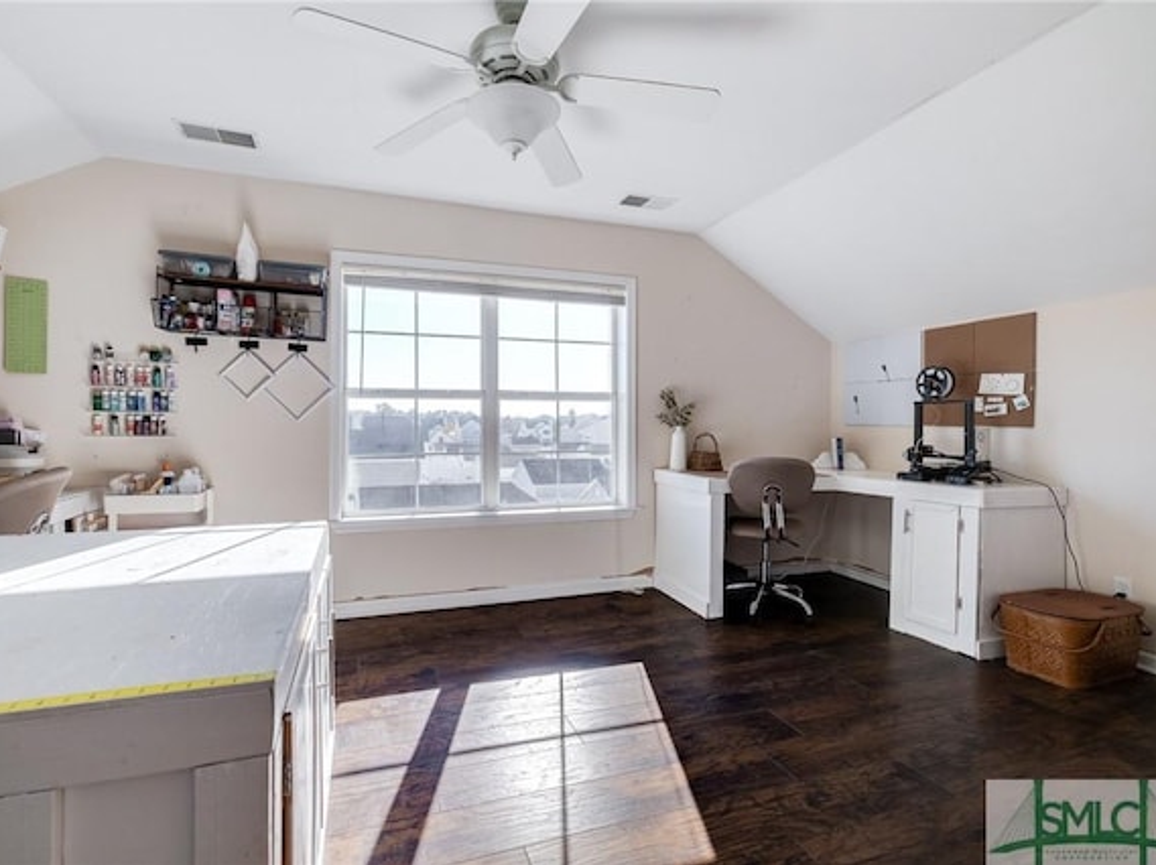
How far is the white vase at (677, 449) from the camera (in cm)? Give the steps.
Opposite edges: (679, 425), (677, 472)
Actual size ≈ 31.2 cm
Size in pixels = √((679 − 677)² + (472 − 425)²) = 47 px
Focal length ≈ 570 px
Distance from the camera = focal length × actual size / size in pixels = 570 × 31.2 / 47 = 378.4 cm
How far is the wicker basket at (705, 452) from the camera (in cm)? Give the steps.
Opposite edges: (705, 432), (705, 472)
Actual size ≈ 27.3 cm
Size in pixels = 472 − 432 = 40 px
Distance from the camera = focal length × actual size / size in pixels = 570 × 27.3 / 40 = 389.0 cm
